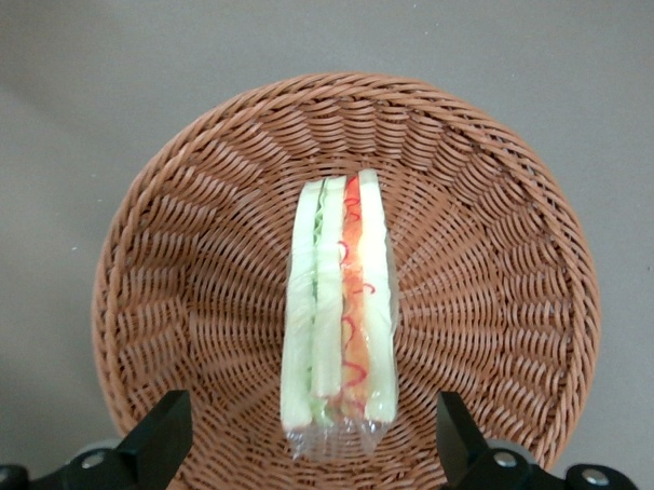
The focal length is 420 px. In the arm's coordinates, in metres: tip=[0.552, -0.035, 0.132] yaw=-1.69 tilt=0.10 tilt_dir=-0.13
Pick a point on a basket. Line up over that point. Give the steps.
Basket: at (500, 325)
Spot straight below the gripper: (318, 391)
Offset right in the picture ≈ 0.116 m
Offset up in the picture ≈ 0.001 m
Picture right, in the arm's axes = (cos(yaw), sin(yaw)) = (cos(-1.69), sin(-1.69)) = (-0.119, -0.993)
Picture up, in the arm's axes = (-sin(yaw), cos(yaw)) = (0.993, -0.119)
Move = offset right × picture right + offset up × picture up = 0.116 × (-0.119, -0.993) + 0.001 × (0.993, -0.119) = (-0.013, -0.115) m
Goal = tip + move = (0.552, -0.035) + (-0.013, -0.115) = (0.539, -0.150) m
Length of the move = √((-0.013)² + (-0.115)²) = 0.116 m
Lined up before moving (within 0.02 m)? 0.116 ≥ 0.02, so no
